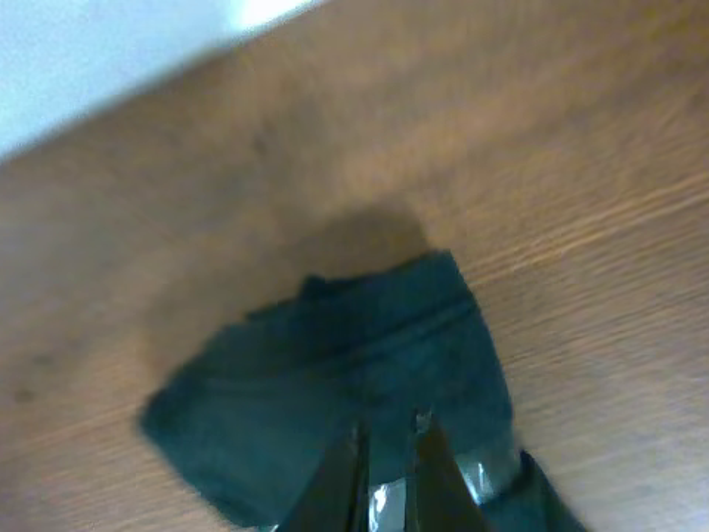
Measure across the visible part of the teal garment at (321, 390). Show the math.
Actual span ≈ 14.6 cm
Edge pixels: (163, 453), (484, 326)
Apparent span = sqrt((484 - 163)^2 + (453 - 326)^2) = 345 px
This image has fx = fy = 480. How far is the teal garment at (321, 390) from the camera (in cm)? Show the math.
Distance = focal length * actual span / apparent span = 480 * 14.6 / 345 = 20.3 cm
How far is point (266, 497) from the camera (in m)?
0.192
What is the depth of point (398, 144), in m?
0.196
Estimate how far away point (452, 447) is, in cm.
17.6
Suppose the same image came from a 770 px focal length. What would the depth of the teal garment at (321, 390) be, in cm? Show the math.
Distance = focal length * actual span / apparent span = 770 * 14.6 / 345 = 32.6 cm
